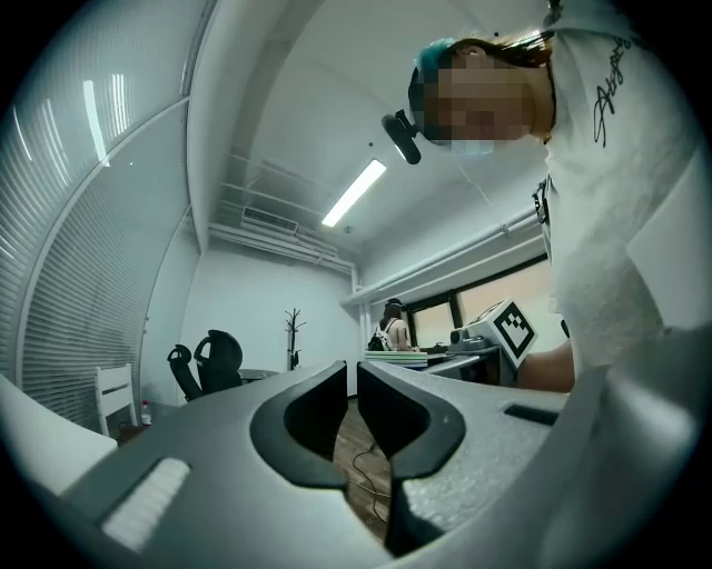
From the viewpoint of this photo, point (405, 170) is 2.29 meters away.
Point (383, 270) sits 3.45 meters from the camera.
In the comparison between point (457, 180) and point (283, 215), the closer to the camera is point (457, 180).
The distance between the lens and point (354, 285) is 3.58 meters.
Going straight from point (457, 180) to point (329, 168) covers 2.10 meters.
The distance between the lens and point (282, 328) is 2.69 meters.
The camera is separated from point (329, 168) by 2.25 meters.
